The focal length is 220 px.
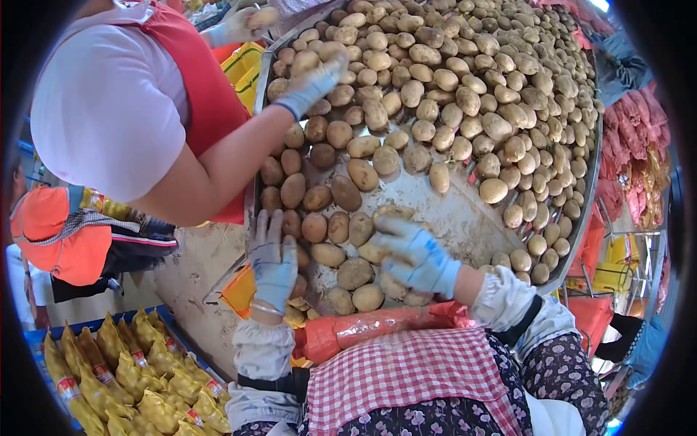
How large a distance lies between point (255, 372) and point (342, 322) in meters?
0.187

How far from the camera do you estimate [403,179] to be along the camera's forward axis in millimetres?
455

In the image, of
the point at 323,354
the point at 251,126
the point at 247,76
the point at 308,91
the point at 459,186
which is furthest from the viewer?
the point at 247,76

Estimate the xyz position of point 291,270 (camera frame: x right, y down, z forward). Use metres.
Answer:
(-0.086, 0.075, 0.348)

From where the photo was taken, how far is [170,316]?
1.153 meters

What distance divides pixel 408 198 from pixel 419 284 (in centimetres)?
20.3

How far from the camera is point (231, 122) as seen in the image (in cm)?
34.0

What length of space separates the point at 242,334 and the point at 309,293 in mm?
188

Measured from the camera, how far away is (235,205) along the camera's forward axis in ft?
1.643

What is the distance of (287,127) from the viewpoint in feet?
1.013

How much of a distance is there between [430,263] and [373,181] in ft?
0.663

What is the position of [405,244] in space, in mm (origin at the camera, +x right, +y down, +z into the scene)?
(86, 29, 310)

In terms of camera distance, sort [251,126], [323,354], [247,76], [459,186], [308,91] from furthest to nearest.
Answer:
[247,76] > [459,186] > [323,354] > [308,91] > [251,126]

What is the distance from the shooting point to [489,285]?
0.872 feet

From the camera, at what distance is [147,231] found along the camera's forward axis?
0.975m

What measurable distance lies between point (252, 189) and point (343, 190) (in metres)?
0.187

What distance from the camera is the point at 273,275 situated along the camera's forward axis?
339mm

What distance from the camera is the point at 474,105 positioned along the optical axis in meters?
0.357

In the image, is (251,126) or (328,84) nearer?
(251,126)

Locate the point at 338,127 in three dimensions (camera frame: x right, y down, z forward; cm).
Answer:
(-1.4, -19.5, 42.3)

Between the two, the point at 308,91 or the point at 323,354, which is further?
the point at 323,354

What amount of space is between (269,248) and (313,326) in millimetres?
171
